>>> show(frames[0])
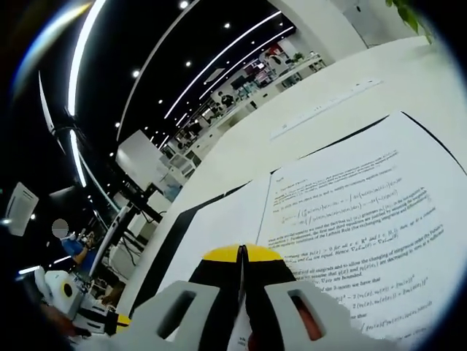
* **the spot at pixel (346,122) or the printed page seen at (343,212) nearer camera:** The printed page seen at (343,212)
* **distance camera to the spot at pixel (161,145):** 510.1 centimeters
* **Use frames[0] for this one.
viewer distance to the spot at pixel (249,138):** 46.8 centimeters
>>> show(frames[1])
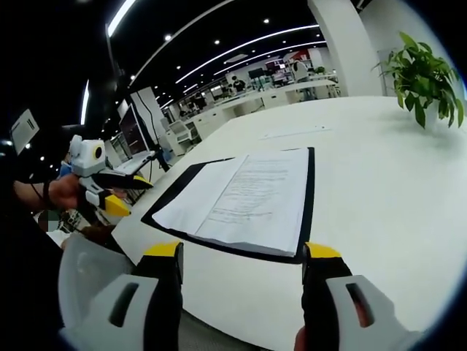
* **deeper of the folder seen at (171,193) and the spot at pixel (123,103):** The spot at pixel (123,103)
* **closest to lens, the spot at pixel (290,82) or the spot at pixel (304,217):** The spot at pixel (304,217)
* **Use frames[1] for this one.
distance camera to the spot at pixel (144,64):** 239.8 centimeters
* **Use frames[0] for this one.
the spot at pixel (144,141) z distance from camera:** 404.9 centimeters
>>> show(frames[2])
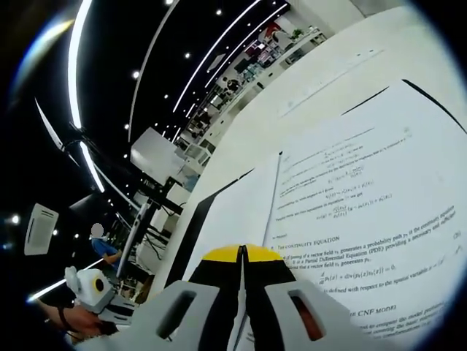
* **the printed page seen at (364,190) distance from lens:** 8.3 centimeters
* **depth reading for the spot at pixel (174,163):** 417.1 centimeters
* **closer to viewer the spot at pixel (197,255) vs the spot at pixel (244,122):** The spot at pixel (197,255)
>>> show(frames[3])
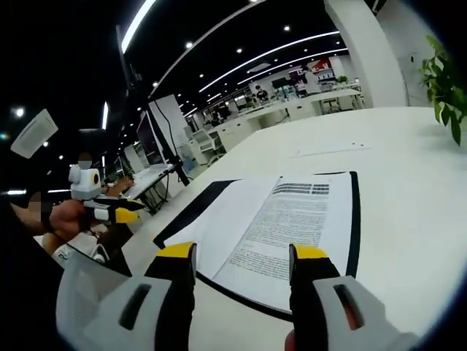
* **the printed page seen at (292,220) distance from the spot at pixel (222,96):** 608.4 centimeters
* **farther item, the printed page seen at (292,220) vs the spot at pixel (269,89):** The spot at pixel (269,89)
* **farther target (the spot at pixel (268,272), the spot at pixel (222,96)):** The spot at pixel (222,96)
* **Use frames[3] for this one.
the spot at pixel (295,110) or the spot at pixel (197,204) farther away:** The spot at pixel (295,110)
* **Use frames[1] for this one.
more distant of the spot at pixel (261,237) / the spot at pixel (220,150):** The spot at pixel (220,150)
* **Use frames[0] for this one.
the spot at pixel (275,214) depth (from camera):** 15.2 centimeters
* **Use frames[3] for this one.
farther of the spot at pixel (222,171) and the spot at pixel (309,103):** The spot at pixel (309,103)
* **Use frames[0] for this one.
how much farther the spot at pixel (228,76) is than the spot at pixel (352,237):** 506.5 centimeters
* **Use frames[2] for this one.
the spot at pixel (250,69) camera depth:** 427.7 centimeters
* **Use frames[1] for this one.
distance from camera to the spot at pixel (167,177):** 65.3 centimeters
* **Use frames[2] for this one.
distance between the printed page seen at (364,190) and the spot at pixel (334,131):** 8.9 centimeters
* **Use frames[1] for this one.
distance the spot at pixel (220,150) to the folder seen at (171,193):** 28.2 centimeters
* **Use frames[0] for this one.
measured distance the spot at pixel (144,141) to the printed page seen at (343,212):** 512.5 centimeters
